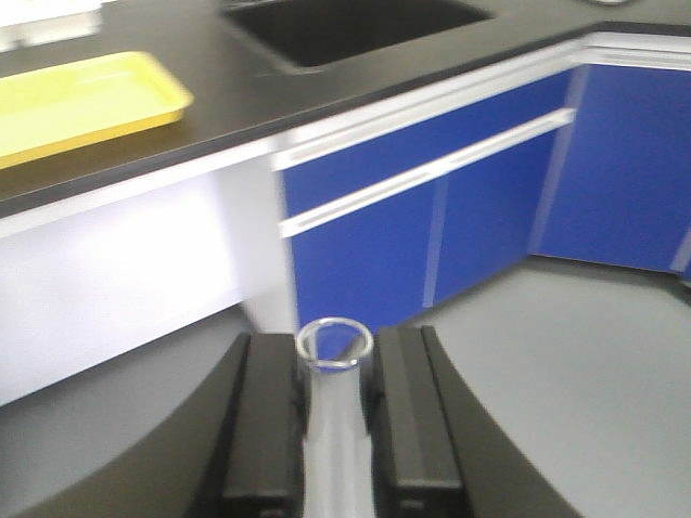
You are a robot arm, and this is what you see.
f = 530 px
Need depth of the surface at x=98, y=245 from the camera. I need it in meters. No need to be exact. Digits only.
1.15
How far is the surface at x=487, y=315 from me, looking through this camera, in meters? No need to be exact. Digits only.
1.47
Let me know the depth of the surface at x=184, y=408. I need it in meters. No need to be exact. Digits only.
0.09
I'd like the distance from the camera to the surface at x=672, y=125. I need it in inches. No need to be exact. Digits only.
49
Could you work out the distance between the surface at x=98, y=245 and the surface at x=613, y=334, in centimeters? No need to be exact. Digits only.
127
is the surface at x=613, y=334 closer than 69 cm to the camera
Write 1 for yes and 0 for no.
0
